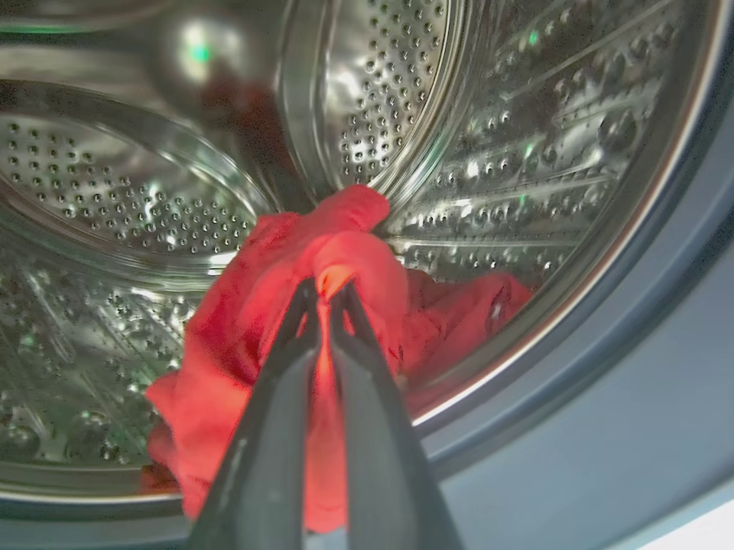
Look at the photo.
### Is the point at (492,314) set back farther from the camera than the point at (161,509)?
yes

### Distance of the point at (666,398) from the lens in cm? No need to be exact.
16 centimetres

### I wonder if the point at (303,56) is further away from the camera than the point at (567,468).
yes

### What distance is there between the point at (666,398) and the point at (161,509) in cm? No need to be exact.
23 centimetres

### Tell me the distance between the point at (563,350) and the point at (303,56). (Unit: cm) No need to be exact.
33 centimetres

